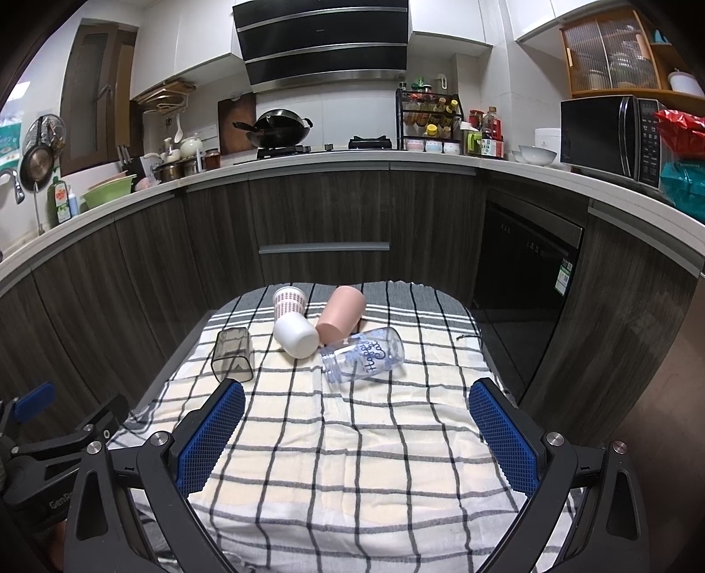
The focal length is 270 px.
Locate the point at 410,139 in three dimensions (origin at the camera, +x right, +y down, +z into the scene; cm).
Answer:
(27.3, -81.9, 116.3)

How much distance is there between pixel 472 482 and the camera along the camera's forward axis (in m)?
0.251

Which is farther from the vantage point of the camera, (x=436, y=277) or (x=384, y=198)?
(x=436, y=277)

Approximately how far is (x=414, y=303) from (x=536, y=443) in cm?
56.3

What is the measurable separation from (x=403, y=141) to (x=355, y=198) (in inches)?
18.54

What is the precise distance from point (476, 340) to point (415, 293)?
0.697ft

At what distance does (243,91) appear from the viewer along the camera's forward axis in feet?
3.951

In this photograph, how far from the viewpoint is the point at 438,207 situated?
1.046 m

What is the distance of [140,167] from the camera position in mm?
1087

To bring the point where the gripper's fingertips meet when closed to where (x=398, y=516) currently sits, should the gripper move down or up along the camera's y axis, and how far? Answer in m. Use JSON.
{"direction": "down", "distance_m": 0.197}

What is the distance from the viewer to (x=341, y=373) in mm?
390

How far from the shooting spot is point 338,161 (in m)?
0.973

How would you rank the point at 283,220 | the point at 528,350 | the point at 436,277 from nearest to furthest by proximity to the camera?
the point at 528,350 < the point at 283,220 < the point at 436,277

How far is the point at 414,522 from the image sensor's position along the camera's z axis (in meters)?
0.217

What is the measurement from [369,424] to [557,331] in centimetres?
55.0

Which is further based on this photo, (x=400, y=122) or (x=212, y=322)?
(x=400, y=122)

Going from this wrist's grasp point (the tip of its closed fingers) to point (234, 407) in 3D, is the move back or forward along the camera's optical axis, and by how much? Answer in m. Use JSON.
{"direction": "back", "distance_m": 0.032}

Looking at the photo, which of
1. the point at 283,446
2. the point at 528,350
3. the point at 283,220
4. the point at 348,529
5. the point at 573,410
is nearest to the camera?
the point at 348,529

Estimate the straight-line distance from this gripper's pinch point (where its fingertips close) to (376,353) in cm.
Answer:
27.0

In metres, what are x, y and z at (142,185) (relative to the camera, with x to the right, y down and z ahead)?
(-1.201, -0.658, 1.066)

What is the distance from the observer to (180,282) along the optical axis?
3.670 ft

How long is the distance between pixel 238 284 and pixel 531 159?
56.02 inches

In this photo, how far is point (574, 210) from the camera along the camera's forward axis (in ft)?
1.473

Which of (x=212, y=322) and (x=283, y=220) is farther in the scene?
(x=283, y=220)

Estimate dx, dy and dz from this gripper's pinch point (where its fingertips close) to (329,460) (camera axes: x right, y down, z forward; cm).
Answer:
(-3.4, 16.0, 16.7)

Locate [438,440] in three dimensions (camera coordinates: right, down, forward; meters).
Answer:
(0.108, 0.181, 0.314)

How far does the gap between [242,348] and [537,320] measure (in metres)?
0.749
